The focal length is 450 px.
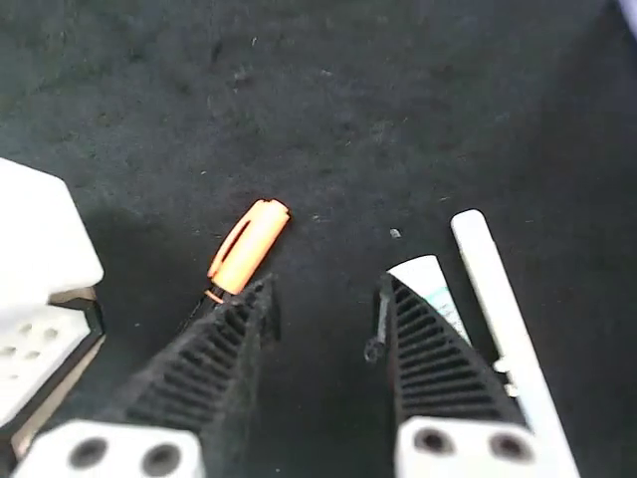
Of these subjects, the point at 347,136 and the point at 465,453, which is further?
the point at 347,136

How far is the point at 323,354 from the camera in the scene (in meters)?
0.19

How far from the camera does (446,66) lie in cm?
19.7

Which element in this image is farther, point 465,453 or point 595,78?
point 595,78

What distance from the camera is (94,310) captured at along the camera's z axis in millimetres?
178

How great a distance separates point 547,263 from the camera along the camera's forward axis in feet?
0.64

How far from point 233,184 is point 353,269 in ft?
0.20

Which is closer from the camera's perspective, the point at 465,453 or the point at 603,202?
the point at 465,453

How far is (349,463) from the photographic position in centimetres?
18.7

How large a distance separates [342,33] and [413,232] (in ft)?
0.30

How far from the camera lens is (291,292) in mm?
189

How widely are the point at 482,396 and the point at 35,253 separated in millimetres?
117

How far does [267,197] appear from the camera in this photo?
0.19 meters

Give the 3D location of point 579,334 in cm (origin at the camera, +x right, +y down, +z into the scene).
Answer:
(10.8, 4.1, 19.3)

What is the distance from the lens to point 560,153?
0.20 metres

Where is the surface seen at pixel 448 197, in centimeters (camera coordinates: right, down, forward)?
(5.3, -1.8, 19.5)

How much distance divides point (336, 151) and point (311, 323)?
7.3cm

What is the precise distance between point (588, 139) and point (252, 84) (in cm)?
15.0

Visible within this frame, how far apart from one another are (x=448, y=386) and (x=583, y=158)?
155mm

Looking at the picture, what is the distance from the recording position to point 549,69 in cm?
20.2

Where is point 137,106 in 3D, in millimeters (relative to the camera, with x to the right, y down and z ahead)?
(-78, -55, 187)
